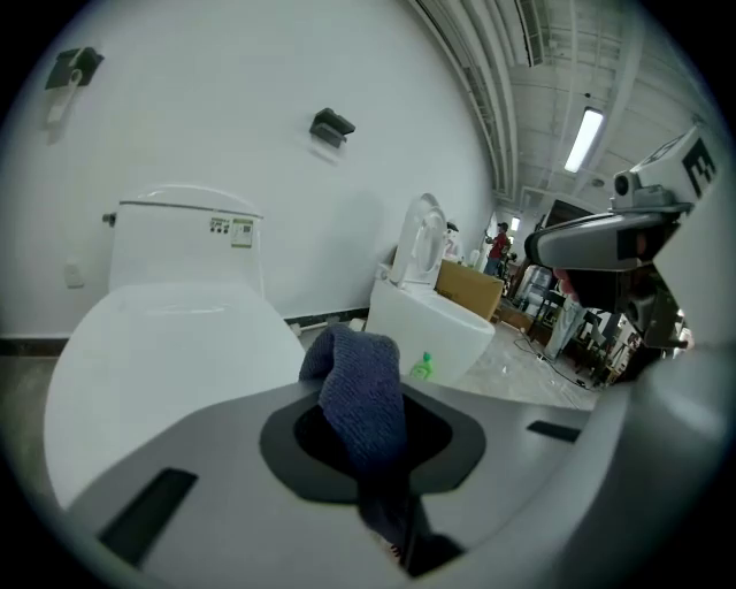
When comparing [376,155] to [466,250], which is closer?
[376,155]

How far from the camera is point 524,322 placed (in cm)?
254.1

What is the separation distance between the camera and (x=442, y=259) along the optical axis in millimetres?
1107

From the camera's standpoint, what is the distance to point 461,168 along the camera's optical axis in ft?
5.423

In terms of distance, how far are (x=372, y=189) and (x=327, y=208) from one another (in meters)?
0.334

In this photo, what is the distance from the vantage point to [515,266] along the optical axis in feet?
13.322

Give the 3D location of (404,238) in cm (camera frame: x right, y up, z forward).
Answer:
(18.9, 27.0, 85.4)

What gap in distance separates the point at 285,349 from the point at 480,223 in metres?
4.007

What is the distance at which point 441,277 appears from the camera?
1109 millimetres

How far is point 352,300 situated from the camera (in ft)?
4.164

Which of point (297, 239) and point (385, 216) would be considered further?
point (385, 216)

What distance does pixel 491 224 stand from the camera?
3.871 metres

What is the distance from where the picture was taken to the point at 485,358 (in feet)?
4.316

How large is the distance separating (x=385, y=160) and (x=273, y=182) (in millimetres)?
706

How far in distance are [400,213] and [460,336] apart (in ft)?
3.215

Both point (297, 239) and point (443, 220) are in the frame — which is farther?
point (443, 220)

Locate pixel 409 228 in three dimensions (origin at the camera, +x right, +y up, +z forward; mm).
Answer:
(218, 321, 840)

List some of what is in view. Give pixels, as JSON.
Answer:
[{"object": "lid", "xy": [162, 358]}, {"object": "cloth", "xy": [359, 392]}]
